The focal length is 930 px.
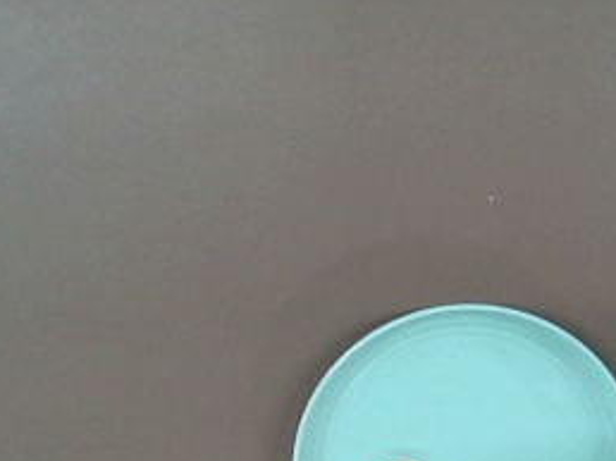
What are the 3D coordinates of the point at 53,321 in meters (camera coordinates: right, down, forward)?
(-0.146, 0.054, 0.546)

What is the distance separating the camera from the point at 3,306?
54.8 centimetres

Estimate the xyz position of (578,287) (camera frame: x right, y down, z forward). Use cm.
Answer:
(15.3, 3.2, 51.3)

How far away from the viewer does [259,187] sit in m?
0.53

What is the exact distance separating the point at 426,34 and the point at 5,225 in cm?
25.6

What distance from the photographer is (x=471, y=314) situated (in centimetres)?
50.6

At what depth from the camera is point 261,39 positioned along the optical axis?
1.696 ft

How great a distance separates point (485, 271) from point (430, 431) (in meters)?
0.10

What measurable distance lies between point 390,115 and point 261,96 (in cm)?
7.1

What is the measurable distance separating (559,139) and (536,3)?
72 mm

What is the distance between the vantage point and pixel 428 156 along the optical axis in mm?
514

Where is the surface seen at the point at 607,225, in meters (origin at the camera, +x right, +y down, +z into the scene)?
(0.167, -0.003, 0.507)

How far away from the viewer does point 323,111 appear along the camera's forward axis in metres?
0.52

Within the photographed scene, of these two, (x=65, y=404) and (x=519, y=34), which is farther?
(x=65, y=404)

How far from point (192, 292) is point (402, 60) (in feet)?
0.57

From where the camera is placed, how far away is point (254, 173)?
525mm

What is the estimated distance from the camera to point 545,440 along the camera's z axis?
1.707ft

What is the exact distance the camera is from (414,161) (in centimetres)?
51.5

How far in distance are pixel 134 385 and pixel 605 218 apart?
0.939 feet
